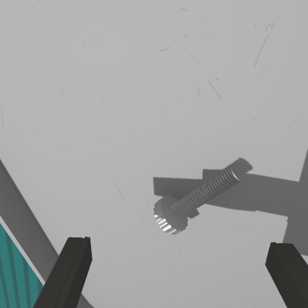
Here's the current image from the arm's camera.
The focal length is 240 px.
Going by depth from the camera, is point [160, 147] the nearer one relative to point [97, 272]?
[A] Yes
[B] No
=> [A] Yes
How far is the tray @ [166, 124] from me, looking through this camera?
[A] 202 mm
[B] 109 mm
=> [B] 109 mm
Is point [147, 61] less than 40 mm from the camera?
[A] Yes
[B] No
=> [B] No
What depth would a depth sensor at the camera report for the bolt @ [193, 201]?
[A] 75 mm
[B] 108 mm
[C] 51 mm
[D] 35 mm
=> [B] 108 mm
